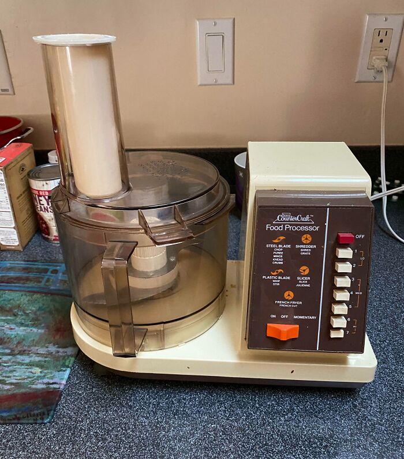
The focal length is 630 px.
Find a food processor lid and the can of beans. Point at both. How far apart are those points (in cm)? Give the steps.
Food processor lid: at (155, 198), depth: about 68.3 cm
Can of beans: at (42, 198), depth: about 90.8 cm
Gap across the image: about 18.0 cm
Depth gap = 90.8 - 68.3 = 22.5 cm
Straight-line distance = sqrt(gap across the image^2 + depth gap^2) = sqrt(18.0^2 + 22.5^2) = 28.8 cm
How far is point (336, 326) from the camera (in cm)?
65.4
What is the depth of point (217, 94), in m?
0.958
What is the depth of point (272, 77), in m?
0.945
